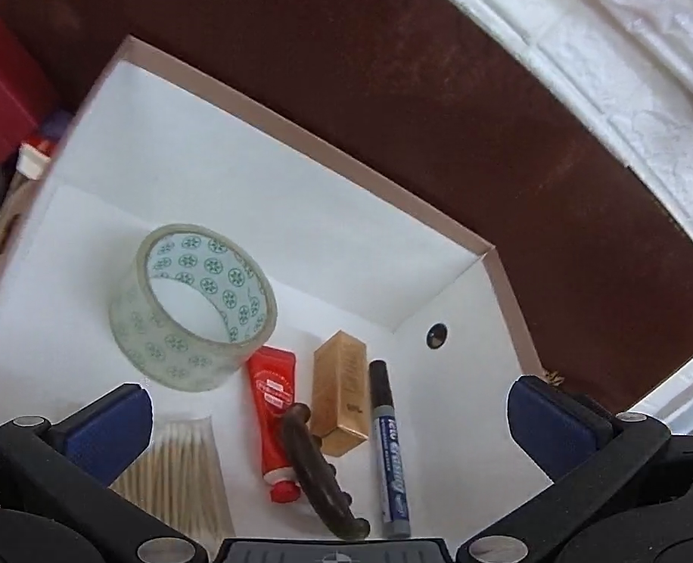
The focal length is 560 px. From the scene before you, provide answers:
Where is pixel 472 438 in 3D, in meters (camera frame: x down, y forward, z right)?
(0.107, 0.370, 0.086)

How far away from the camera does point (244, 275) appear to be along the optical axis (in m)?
0.35

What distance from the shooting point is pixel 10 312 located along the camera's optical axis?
0.866 ft

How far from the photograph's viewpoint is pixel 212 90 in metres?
0.31

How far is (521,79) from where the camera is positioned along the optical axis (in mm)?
348

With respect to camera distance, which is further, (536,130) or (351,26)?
(536,130)

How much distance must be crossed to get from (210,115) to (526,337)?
24.9 cm

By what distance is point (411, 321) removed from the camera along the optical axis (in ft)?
1.54

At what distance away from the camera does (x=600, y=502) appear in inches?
2.75

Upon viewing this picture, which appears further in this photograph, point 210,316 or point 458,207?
point 458,207

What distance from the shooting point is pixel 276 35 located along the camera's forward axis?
305 millimetres

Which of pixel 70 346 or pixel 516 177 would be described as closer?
pixel 70 346

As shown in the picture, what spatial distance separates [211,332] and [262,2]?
20.6cm

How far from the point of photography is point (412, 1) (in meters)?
0.30

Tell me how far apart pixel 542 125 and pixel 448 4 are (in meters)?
0.12

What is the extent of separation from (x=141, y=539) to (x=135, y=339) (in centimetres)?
24.5

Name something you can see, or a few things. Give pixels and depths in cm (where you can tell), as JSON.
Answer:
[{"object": "red tube", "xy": [274, 412], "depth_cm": 33.7}, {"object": "blue marker", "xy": [390, 458]}, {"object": "tan stick box", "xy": [340, 393], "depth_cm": 35.4}, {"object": "clear tape roll", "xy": [193, 306]}]

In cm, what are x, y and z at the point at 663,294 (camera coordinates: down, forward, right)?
(1.8, 53.6, 33.8)
